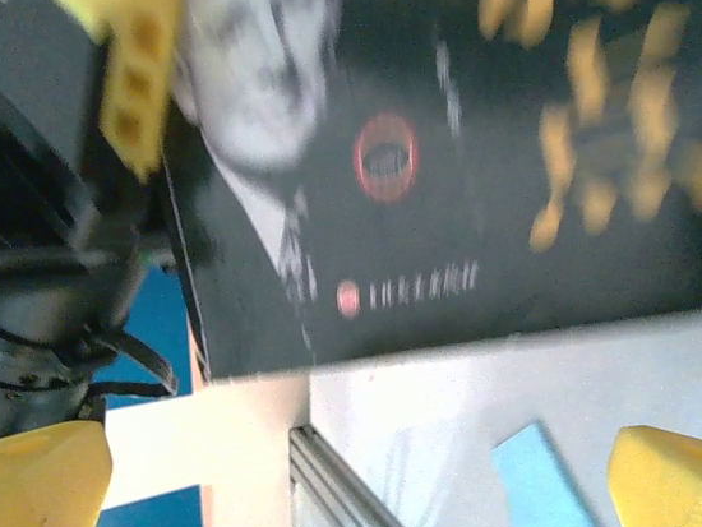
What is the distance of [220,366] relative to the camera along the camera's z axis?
0.143 meters

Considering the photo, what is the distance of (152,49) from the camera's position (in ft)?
0.429

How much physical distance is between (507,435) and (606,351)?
0.314 ft

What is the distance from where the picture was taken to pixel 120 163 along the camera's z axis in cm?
13.6

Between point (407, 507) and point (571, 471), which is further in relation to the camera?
point (407, 507)

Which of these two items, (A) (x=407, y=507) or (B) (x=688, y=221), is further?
(A) (x=407, y=507)

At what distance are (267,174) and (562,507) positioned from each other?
0.835 ft

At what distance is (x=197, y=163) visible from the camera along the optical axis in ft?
0.452

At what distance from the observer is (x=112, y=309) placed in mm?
172

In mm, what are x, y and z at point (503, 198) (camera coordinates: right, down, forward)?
(28, -12, 91)

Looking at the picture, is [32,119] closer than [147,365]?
Yes

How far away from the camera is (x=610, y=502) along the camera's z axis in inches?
9.73

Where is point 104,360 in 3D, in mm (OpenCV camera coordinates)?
(-88, 35, 177)

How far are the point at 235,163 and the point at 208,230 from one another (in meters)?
0.021

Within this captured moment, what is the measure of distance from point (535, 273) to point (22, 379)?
172 mm

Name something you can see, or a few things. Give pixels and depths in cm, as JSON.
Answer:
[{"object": "book cover", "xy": [456, 156], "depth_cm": 9.6}]

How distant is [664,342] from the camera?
0.218 meters

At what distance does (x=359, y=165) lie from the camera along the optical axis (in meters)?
0.110
